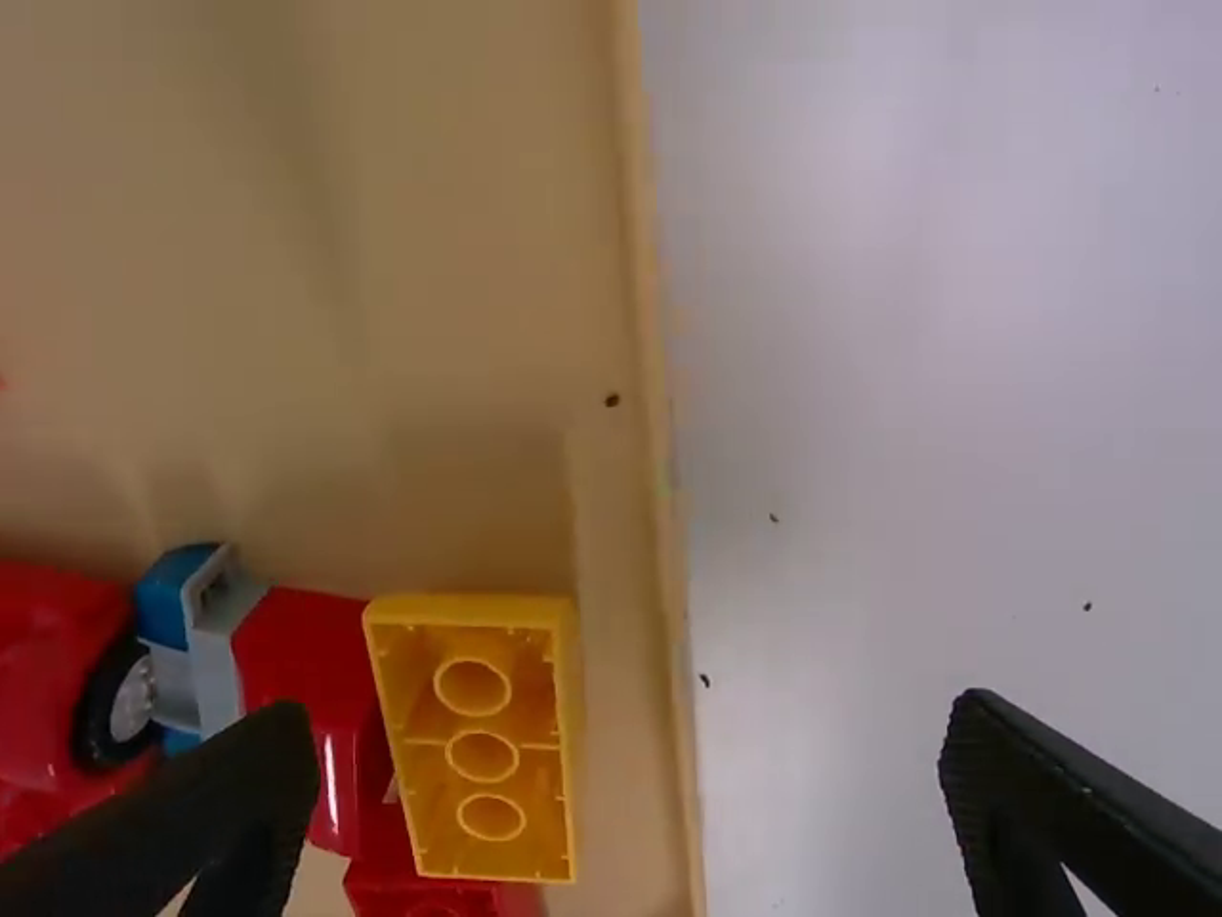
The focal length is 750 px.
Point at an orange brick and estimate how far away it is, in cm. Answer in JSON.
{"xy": [470, 747], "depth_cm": 13.7}
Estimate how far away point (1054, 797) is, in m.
0.071
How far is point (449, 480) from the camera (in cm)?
13.4
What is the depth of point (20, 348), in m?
0.129
